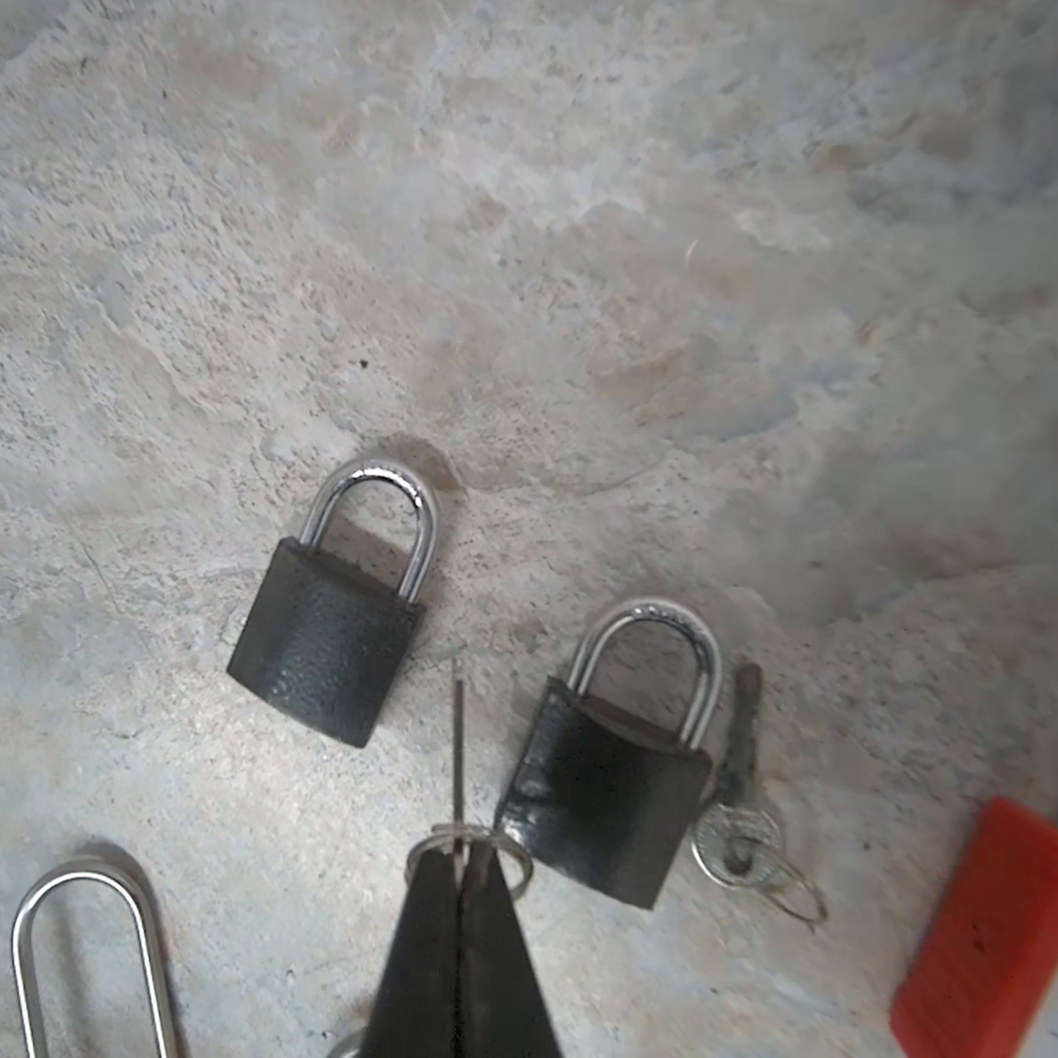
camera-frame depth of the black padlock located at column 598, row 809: Roughly 12.2 centimetres.
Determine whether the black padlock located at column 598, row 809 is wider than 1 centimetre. Yes
